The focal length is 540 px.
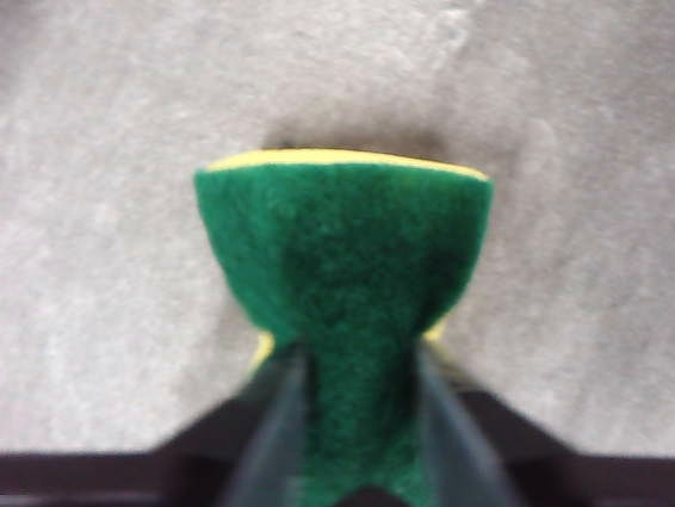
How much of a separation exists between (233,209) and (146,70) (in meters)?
0.05

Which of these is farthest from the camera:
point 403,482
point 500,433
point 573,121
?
point 573,121

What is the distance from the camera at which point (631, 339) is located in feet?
0.48

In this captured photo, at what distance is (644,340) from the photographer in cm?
14.6

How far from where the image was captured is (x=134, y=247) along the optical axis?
15.7 cm

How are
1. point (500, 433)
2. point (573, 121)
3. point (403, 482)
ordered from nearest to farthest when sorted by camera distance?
point (500, 433), point (403, 482), point (573, 121)

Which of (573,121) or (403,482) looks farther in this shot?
(573,121)

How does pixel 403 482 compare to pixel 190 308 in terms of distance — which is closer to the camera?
pixel 403 482

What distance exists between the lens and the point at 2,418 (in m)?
0.17

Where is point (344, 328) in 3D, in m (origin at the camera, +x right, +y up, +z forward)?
(0.002, -0.017, 0.122)

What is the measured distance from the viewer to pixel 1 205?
159 mm

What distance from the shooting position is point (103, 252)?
158 mm

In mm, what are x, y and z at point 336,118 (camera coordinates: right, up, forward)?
(0, 37, 148)

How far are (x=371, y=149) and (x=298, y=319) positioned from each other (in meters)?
0.05

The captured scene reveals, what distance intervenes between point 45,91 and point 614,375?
178 millimetres

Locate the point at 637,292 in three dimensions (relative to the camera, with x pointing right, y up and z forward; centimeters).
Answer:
(8.2, -1.1, 14.5)

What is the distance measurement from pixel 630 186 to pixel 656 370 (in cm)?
5.2

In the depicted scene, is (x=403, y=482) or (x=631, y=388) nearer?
(x=403, y=482)

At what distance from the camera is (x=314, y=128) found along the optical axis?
149 millimetres

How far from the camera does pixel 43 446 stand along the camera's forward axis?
16.6 centimetres

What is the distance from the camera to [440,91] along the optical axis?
0.14 meters

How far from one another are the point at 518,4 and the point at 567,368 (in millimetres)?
100
